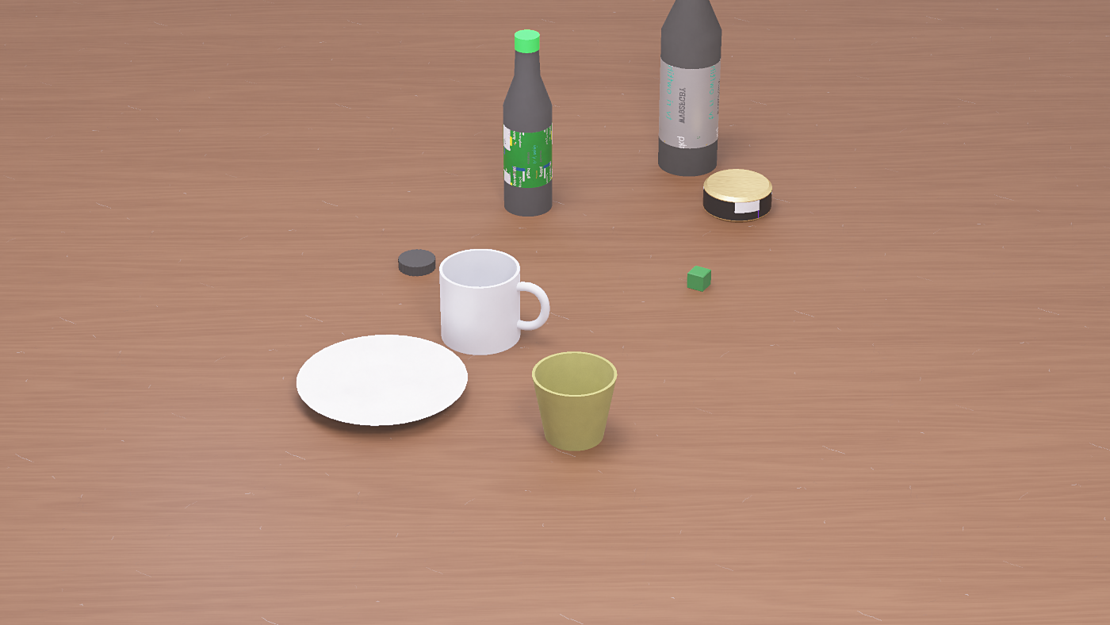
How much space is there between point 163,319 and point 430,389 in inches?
13.80

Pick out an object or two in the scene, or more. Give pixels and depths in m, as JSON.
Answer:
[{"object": "block", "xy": [698, 278], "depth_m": 2.770}, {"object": "mug", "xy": [484, 301], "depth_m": 2.621}]

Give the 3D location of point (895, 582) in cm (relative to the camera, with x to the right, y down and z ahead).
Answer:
(32.9, 26.1, 229.2)

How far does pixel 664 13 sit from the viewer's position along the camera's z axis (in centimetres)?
348.2

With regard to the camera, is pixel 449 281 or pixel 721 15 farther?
pixel 721 15

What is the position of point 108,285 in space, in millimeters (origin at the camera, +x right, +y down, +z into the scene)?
(-525, -32, 2792)

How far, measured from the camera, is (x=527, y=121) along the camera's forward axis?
287.2 cm

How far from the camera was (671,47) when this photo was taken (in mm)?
2952

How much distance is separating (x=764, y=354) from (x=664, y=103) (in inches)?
18.58

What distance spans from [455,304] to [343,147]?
0.54 meters

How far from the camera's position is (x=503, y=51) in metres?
3.37

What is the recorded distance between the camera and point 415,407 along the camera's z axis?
2.56 m

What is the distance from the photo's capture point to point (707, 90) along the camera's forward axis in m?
2.98

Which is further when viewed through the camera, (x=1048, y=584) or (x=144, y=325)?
(x=144, y=325)

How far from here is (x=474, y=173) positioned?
304.0cm

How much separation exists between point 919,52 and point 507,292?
0.99m

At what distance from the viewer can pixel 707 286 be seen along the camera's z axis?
9.136 feet

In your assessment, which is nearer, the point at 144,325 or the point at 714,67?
the point at 144,325
